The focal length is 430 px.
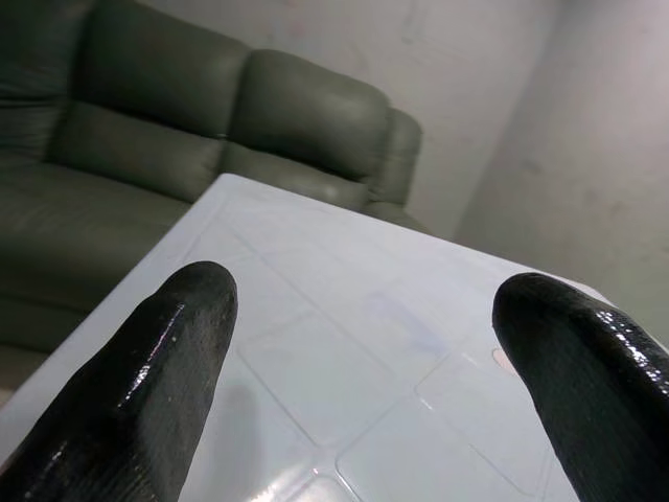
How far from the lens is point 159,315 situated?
7.2 cm

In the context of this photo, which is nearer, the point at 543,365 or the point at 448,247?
the point at 543,365

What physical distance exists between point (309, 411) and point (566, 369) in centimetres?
22.8

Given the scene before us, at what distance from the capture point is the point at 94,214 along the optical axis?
103.0 cm

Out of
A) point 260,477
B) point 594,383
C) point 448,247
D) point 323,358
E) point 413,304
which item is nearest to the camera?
point 594,383

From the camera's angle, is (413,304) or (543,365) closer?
(543,365)

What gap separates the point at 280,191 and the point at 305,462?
1.869 feet

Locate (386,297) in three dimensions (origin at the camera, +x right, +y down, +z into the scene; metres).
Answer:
(0.051, 0.053, 0.489)

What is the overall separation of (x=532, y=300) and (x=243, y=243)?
1.435 ft

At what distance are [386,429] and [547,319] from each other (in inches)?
9.17

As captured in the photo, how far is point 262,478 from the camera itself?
0.731 ft

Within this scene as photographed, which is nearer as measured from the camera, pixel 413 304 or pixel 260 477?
pixel 260 477

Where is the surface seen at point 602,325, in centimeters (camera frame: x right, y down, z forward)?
(4.3, 1.2, 7.1)

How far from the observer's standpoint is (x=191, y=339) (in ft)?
0.241

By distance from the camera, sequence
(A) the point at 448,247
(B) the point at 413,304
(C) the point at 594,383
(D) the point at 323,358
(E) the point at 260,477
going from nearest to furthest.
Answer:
(C) the point at 594,383, (E) the point at 260,477, (D) the point at 323,358, (B) the point at 413,304, (A) the point at 448,247

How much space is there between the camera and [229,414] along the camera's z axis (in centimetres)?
25.5

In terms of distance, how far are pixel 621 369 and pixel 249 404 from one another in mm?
240

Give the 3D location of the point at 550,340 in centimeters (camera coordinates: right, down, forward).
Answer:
(4.0, 1.7, 8.1)

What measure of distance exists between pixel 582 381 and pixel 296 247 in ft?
1.567

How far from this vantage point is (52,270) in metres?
0.927

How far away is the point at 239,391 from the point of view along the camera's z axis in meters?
0.275

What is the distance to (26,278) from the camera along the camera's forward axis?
932 millimetres

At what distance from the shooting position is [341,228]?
0.689m
